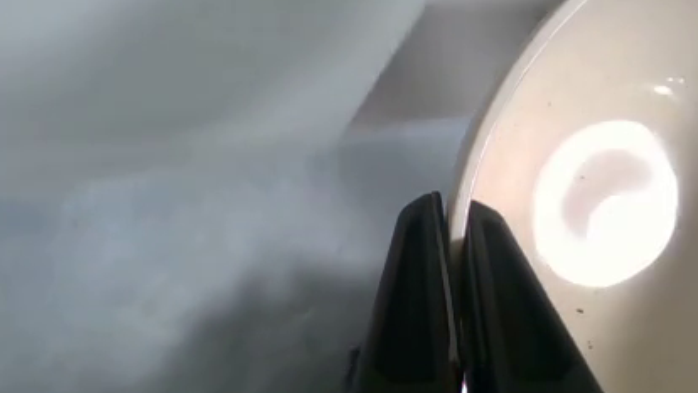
greater camera distance (point (267, 233), point (687, 122)): Point (267, 233)
point (150, 105) distance from lens: 374 mm
3D distance between point (231, 339) and point (240, 252): 109 mm
point (240, 252) observed depth: 690 mm
point (233, 358) depth estimate: 678 mm
camera-to-point (231, 339) distance: 680 mm
point (44, 289) distance from point (687, 122): 668 mm
